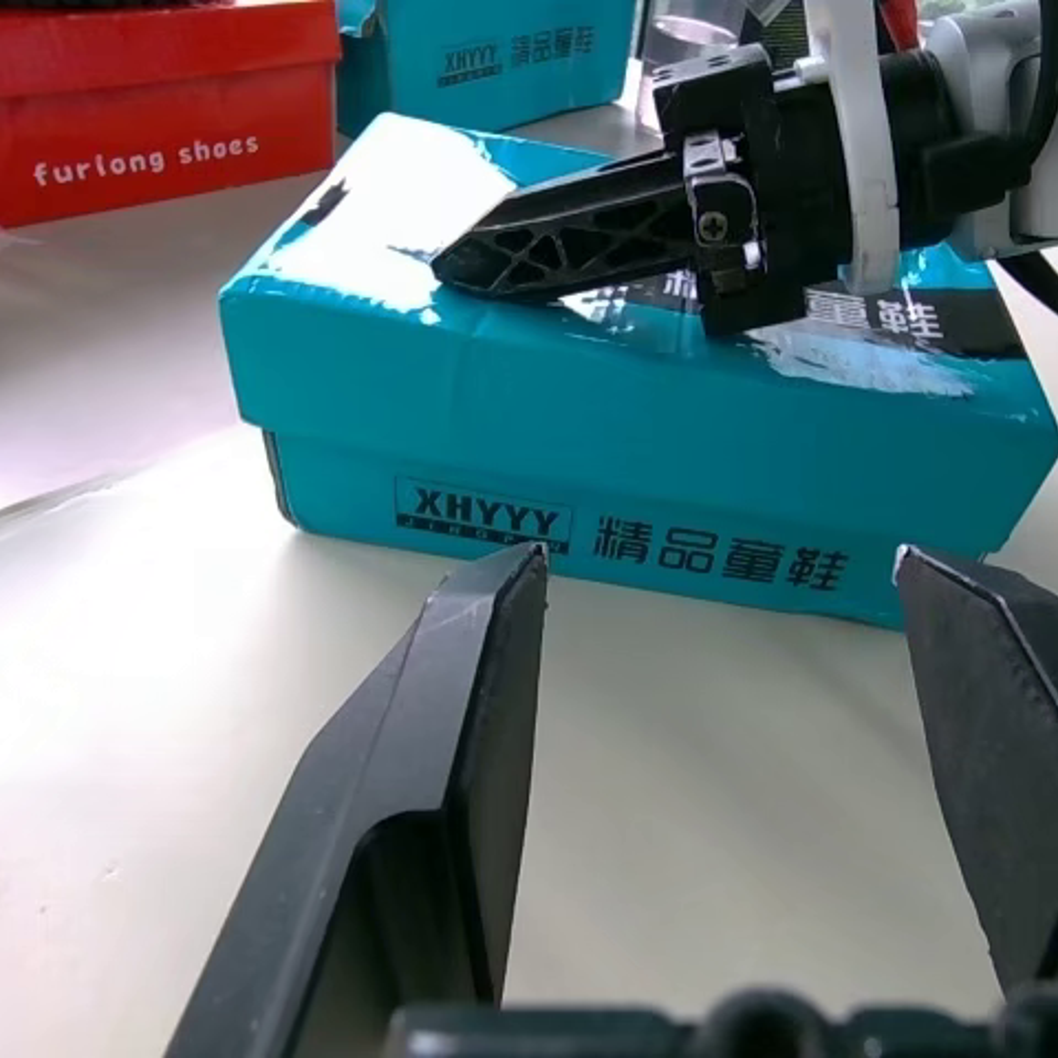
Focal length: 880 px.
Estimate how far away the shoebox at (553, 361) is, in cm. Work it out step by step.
Physical size: about 19.9 cm
Opposite edges: (220, 298), (1054, 457)
Size in pixels = sqrt((1054 - 220)^2 + (457 - 298)^2) = 849 px
Depth = focal length * physical size / size in pixels = 880 * 19.9 / 849 = 20.6 cm
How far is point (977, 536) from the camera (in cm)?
22.9
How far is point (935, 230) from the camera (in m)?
0.20
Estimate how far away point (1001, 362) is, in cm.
22.9
